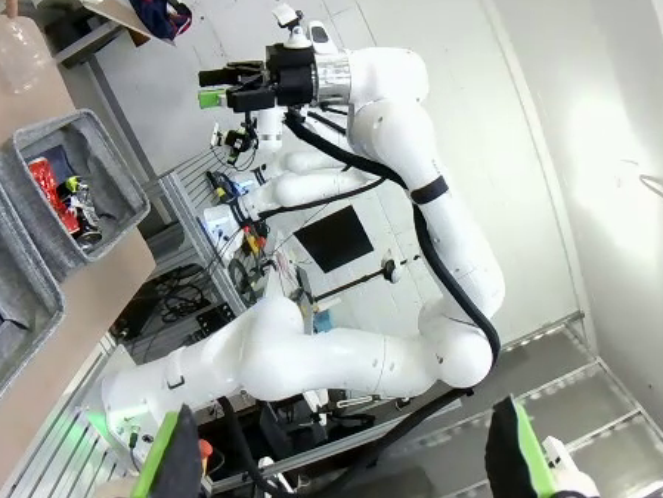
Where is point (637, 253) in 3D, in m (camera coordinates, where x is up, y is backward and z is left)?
(-0.005, -2.866, -1.834)

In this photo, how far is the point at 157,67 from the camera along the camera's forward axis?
3347mm

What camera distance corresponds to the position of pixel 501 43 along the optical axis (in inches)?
131.47

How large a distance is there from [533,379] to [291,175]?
2.482 metres

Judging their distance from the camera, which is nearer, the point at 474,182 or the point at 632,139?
the point at 632,139

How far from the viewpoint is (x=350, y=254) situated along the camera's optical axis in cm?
306.2

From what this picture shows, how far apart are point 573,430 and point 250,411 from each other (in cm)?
211.5

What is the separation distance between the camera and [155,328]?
7.359ft

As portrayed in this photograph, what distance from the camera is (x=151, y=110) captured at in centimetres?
343.2

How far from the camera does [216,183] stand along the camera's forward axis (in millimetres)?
2419

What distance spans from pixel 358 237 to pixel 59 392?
7.990 ft

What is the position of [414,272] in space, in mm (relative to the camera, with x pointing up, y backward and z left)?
(-168, -3864, -601)

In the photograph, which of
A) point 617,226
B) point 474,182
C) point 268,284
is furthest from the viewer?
point 474,182

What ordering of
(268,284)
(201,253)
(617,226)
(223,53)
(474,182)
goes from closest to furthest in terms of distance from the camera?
(201,253) < (268,284) < (617,226) < (223,53) < (474,182)

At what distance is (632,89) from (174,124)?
2.815 m

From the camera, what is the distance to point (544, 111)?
3.329 meters

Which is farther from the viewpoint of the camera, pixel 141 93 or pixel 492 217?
pixel 492 217

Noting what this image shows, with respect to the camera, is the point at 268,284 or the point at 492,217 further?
the point at 492,217

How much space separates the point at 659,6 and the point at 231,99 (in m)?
2.151

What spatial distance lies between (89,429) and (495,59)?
3367mm

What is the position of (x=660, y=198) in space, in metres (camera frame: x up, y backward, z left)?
(0.286, -2.465, -1.740)

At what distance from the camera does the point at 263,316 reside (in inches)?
35.53

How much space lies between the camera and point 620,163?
8.927 ft
